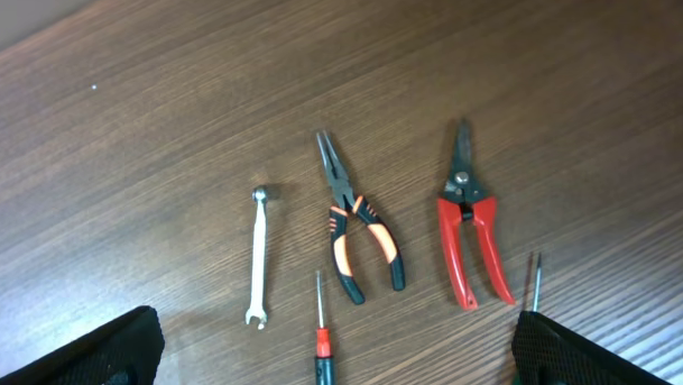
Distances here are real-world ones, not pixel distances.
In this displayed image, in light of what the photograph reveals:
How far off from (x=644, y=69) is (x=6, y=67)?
0.69 meters

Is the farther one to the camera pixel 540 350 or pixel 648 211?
pixel 648 211

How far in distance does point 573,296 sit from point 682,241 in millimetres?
108

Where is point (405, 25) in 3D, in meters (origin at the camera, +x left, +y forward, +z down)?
(-0.068, 0.389, -0.179)

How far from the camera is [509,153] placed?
0.35 metres

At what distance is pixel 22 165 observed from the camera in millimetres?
387

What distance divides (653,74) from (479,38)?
0.17 meters

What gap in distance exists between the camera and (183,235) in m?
0.36

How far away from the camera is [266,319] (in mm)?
332

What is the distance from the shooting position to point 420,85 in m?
0.37

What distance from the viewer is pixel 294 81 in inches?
15.12

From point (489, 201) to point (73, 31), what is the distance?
49.9 centimetres

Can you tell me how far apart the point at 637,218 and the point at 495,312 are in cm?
15.6

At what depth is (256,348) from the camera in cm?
32.9

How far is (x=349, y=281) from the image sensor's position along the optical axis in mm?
320

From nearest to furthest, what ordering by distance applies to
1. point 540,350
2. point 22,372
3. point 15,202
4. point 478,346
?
point 22,372 → point 540,350 → point 478,346 → point 15,202

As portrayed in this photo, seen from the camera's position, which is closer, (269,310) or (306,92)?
(269,310)

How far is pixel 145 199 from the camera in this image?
0.37 meters

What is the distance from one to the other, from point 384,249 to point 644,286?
0.23m

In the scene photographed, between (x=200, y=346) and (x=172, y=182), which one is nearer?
(x=200, y=346)

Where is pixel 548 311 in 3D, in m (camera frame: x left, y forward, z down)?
(-0.182, 0.318, 0.104)

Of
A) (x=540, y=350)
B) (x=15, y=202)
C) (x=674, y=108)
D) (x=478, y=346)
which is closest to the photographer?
(x=540, y=350)

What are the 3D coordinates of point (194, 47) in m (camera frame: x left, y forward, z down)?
(0.164, 0.403, -0.162)
